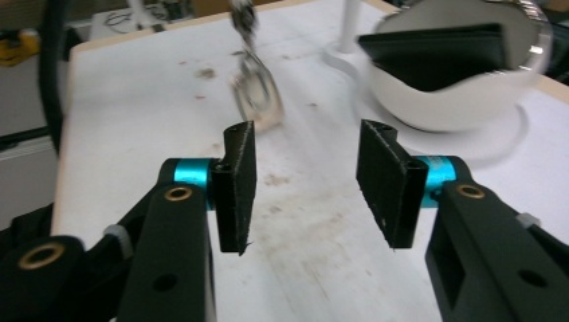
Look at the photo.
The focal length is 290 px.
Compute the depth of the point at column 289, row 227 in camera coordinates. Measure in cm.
The point at column 289, row 227 sits about 22.4 cm away.

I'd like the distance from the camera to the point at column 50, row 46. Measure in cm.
The point at column 50, row 46 sits about 27.9 cm away.

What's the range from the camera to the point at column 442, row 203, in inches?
Depth: 3.0 in.

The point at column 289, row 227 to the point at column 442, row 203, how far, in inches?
Best guess: 6.2 in.

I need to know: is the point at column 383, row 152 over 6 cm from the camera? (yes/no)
Yes

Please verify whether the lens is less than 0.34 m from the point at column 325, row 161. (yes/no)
Yes

